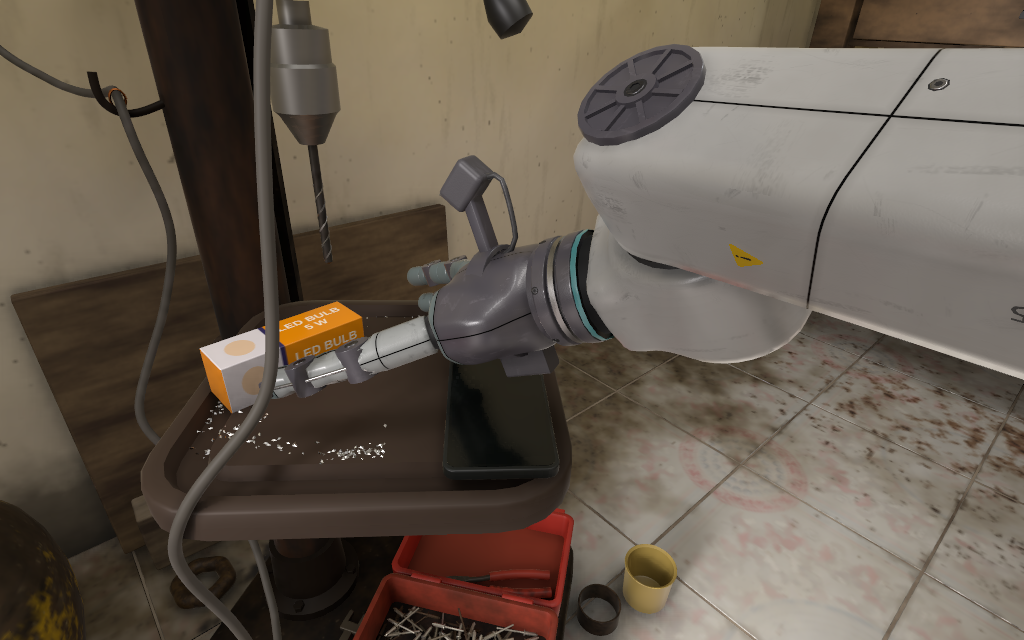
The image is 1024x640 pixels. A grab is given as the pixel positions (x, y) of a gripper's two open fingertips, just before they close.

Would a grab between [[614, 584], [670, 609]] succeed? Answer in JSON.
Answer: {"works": true}

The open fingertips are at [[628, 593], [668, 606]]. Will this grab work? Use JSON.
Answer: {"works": false, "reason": "finger_hits_object"}

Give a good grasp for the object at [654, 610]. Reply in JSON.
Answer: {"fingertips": [[613, 585], [674, 609]]}

